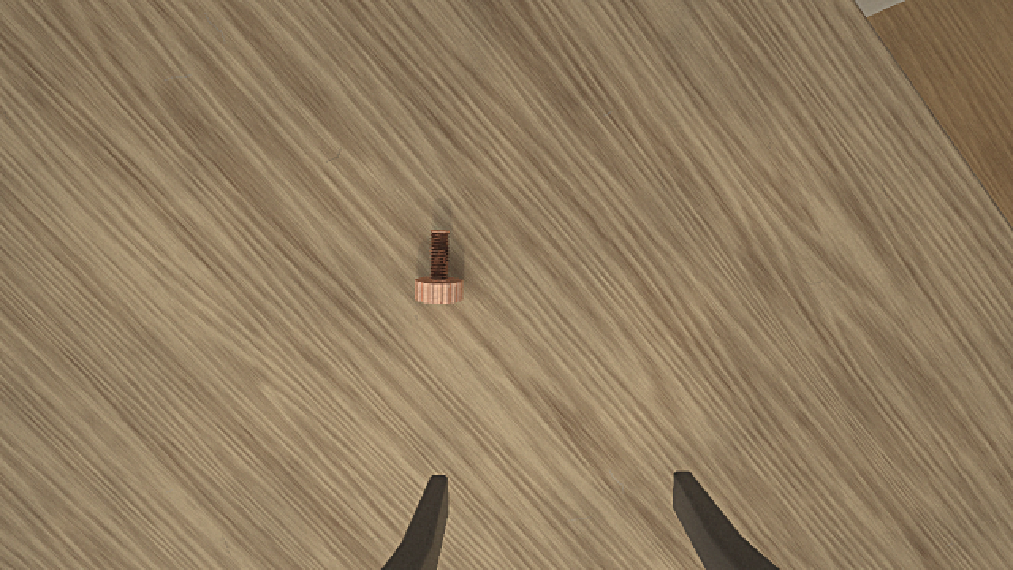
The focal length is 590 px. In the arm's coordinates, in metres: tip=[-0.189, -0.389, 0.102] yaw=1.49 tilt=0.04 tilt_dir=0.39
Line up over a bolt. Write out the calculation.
Bolt: at (440, 277)
Spot straight below the gripper: (534, 354)
Gap right in the image ≈ -0.037 m
Gap up in the image ≈ 0.036 m
Image right, in the arm's axes = (cos(yaw), sin(yaw)) = (cos(1.49), sin(1.49)) = (0.081, 0.997)
Image up, in the arm's axes = (-sin(yaw), cos(yaw)) = (-0.997, 0.081)
Move = gap right × image right + gap up × image up = -0.037 × (0.081, 0.997) + 0.036 × (-0.997, 0.081) = (-0.039, -0.034) m
Goal = tip + move = (-0.189, -0.389) + (-0.039, -0.034) = (-0.228, -0.423) m
Distance to move = √((-0.039)² + (-0.034)²) = 0.052 m
Lined up before the move (within 0.02 m)? 0.052 ≥ 0.02, so no
